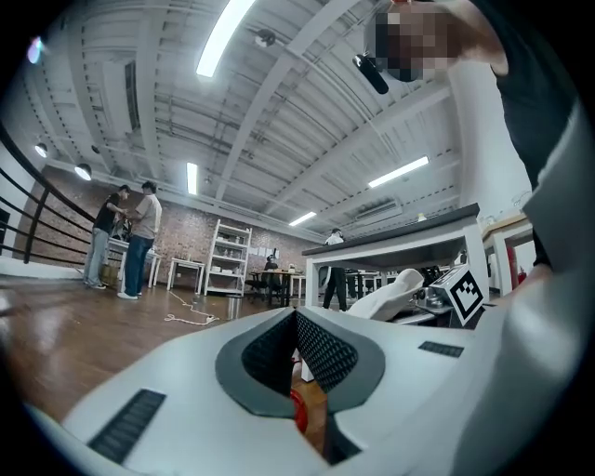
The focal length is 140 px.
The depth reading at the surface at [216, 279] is 12.0 feet.
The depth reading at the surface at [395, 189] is 10.1 feet.
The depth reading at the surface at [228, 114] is 6.0 feet.
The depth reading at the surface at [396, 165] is 8.7 feet.
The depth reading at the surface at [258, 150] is 8.5 feet.
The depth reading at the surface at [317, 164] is 9.1 feet.
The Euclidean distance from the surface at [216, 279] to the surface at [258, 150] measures 11.7 feet.
